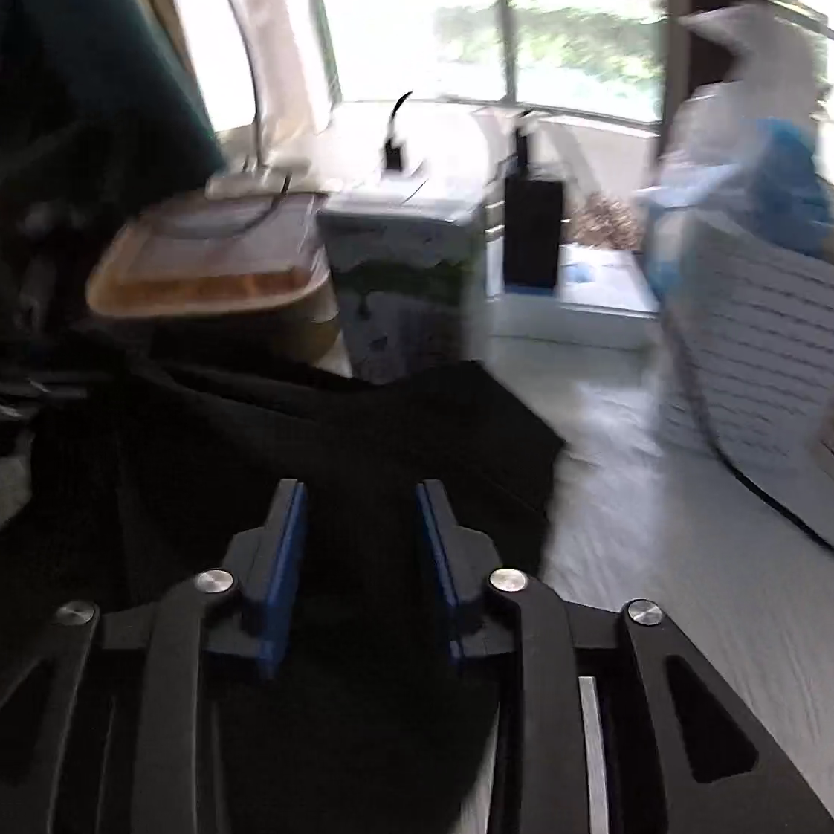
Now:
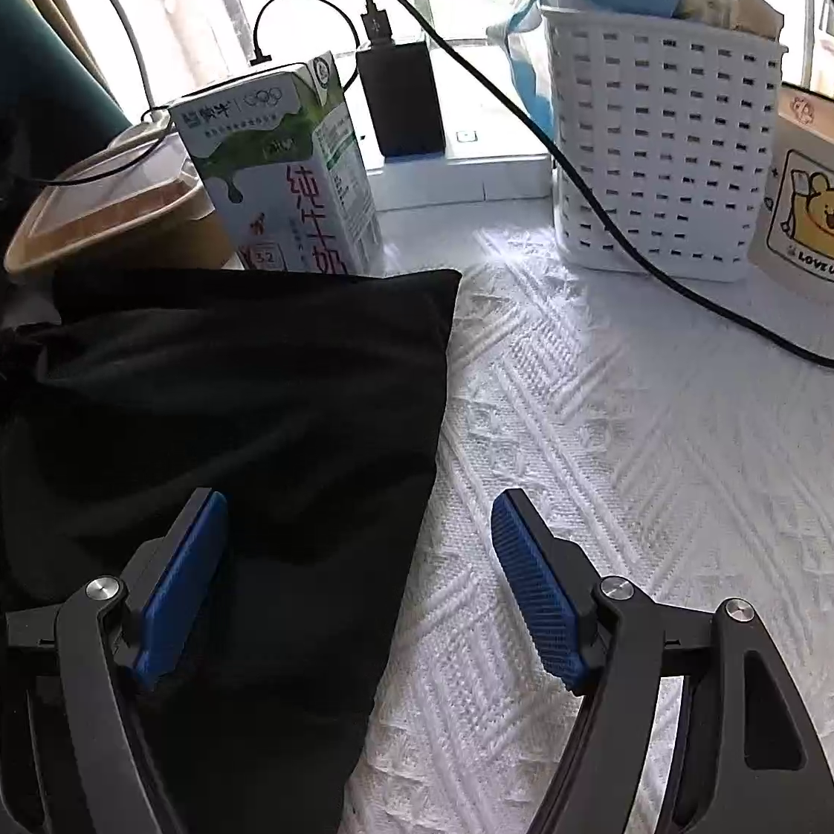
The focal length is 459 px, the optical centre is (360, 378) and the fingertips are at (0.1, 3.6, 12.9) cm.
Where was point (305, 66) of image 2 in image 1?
[471, 219]
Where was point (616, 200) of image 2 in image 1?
[719, 397]
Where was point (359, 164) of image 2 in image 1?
[484, 299]
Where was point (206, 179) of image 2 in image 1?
[339, 287]
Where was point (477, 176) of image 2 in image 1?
[583, 323]
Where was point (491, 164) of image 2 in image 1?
[599, 315]
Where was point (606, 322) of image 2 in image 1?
[679, 503]
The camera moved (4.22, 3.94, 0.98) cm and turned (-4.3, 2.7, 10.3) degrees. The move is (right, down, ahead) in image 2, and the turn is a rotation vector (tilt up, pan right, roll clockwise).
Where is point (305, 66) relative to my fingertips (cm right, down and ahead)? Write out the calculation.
Match in image 1: (471, 219)
Lens distortion: too large to triangulate
Depth: about 14.2 cm
Right of the camera: about -2.0 cm
Down from the camera: about -11.7 cm
Offset = (right, down, depth) - fingertips = (-2.0, -11.7, 14.2) - (0.1, 3.6, 12.9) = (-2.1, -15.3, 1.3) cm
Is that point where the fingertips would close? no
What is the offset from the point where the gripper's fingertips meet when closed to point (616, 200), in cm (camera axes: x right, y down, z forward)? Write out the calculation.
Match in image 1: (719, 397)
Lens distortion: too large to triangulate
Depth: about 15.0 cm
Right of the camera: about 10.1 cm
Down from the camera: about -7.0 cm
Offset = (right, down, depth) - fingertips = (10.1, -7.0, 15.0) - (0.1, 3.6, 12.9) = (10.0, -10.6, 2.1) cm
Is that point where the fingertips would close? no
